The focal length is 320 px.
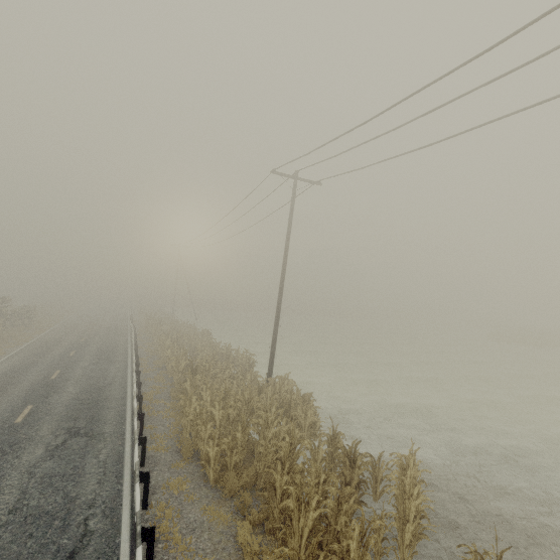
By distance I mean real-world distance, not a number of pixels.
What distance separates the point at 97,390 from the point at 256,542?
12.8m

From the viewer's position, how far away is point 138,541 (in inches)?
233

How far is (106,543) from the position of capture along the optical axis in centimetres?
689

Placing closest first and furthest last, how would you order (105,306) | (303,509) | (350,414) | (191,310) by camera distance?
(303,509) → (350,414) → (105,306) → (191,310)

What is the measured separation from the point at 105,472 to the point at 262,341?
2949 cm

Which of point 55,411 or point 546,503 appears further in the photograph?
point 55,411

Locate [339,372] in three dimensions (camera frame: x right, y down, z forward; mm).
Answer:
(4813, 7432, 25424)

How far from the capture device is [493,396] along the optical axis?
69.4ft

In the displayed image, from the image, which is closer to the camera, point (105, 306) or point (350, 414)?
point (350, 414)

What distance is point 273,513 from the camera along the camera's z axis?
303 inches

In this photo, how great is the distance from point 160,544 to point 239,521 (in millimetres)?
1701

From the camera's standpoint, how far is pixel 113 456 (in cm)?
1025

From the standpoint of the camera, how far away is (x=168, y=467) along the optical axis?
10079 mm

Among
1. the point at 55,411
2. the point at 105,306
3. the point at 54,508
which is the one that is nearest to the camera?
the point at 54,508

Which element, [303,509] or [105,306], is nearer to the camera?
[303,509]

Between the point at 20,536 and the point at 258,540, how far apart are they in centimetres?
491

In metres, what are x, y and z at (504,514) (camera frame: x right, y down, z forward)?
(6.37, 6.68, 8.88)

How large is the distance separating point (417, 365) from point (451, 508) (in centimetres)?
2266

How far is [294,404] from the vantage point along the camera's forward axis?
1344 cm
